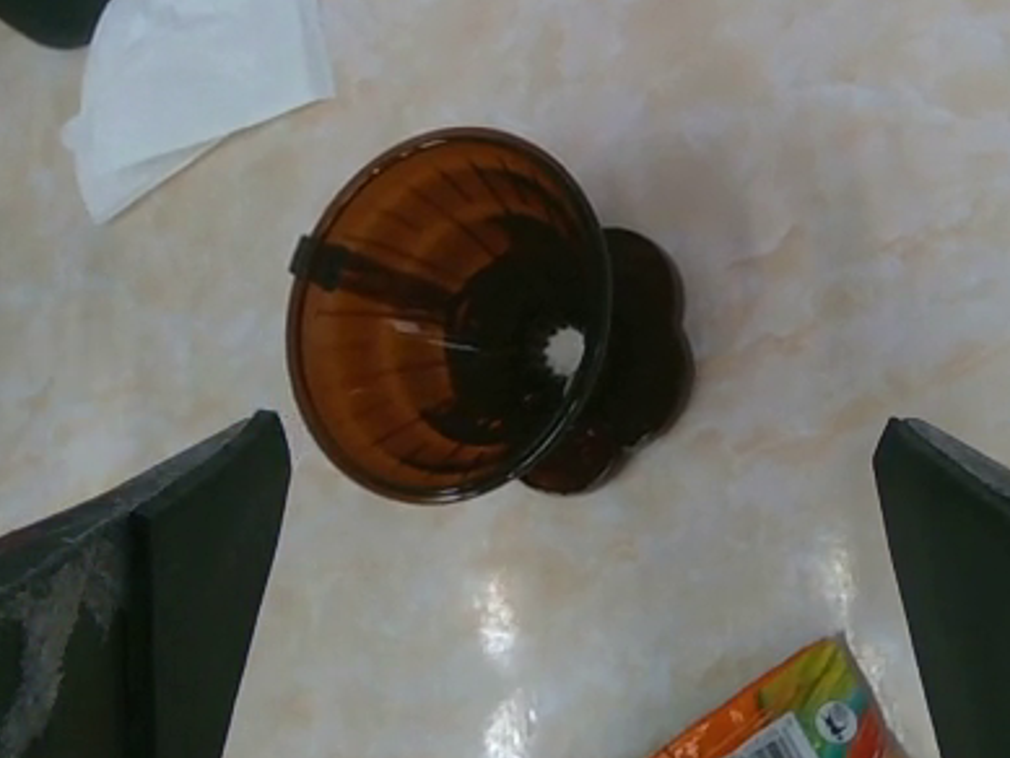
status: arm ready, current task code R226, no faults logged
**Can you estimate how wide the amber-brown dripper at 479,320 actually is? Answer in inches.**
4.8 inches or so.

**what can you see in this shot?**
there's a brown see-through coffee dripper, a white paper filter, part of a colourful packet, a bit of something dark in the corner and two dark gripper jaws, all over a marbled surface.

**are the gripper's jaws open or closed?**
they're open, with a wide gap between them.

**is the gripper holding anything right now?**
no, nothing

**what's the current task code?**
the current task code is R226.

